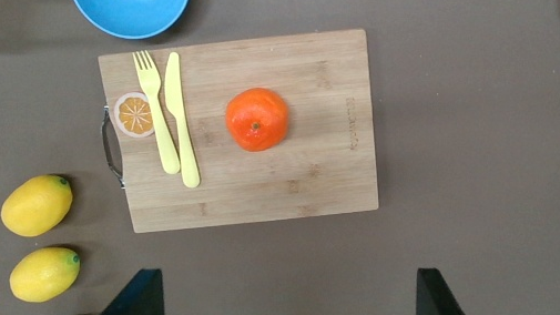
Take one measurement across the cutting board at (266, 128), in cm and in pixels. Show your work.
True size: about 32.3 cm
Opposite edges: (119, 143), (372, 119)
Size in pixels = sqrt((372 - 119)^2 + (143 - 119)^2) = 254 px
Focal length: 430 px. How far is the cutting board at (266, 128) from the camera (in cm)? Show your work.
Depth = focal length * true size / size in pixels = 430 * 32.3 / 254 = 54.7 cm
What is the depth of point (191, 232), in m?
0.58
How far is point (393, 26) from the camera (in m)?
0.54
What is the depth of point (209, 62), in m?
0.53
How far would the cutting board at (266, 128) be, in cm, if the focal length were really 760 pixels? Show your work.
Depth = focal length * true size / size in pixels = 760 * 32.3 / 254 = 96.6 cm
